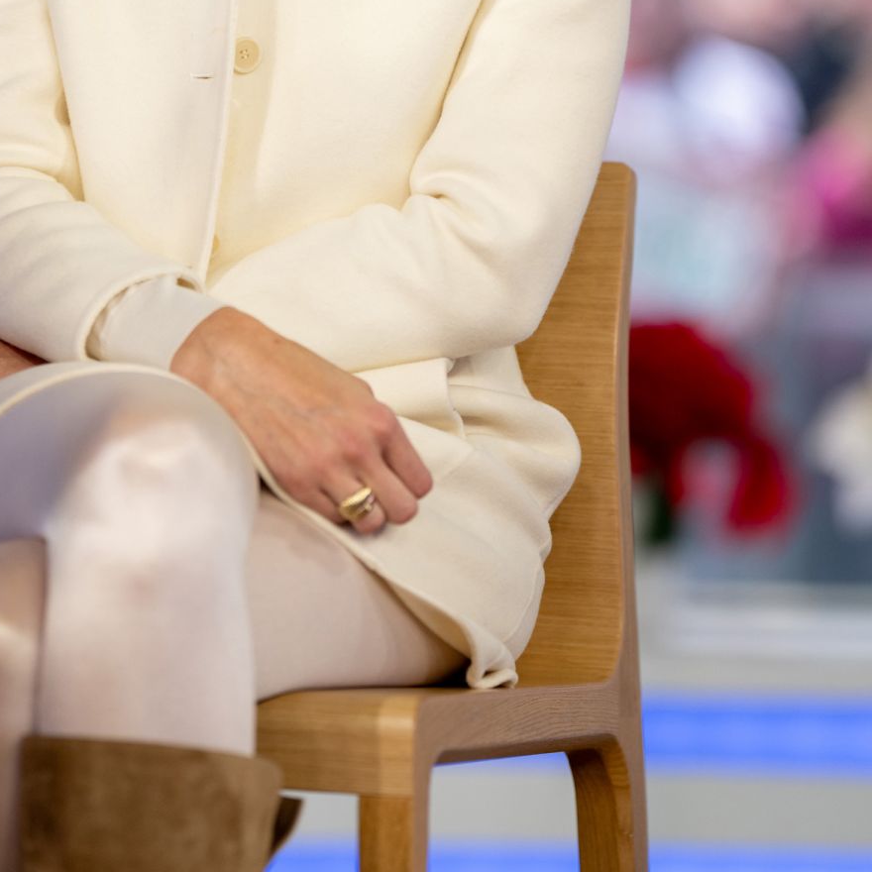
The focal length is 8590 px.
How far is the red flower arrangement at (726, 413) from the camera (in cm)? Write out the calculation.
Opposite edges: (666, 319), (666, 540)
Actual span ≈ 16.0 cm
Span in pixels = 540 − 319 = 221 px
Depth = focal length × actual span ÷ span in pixels = 8590 × 16.0 ÷ 221 = 621.9 cm
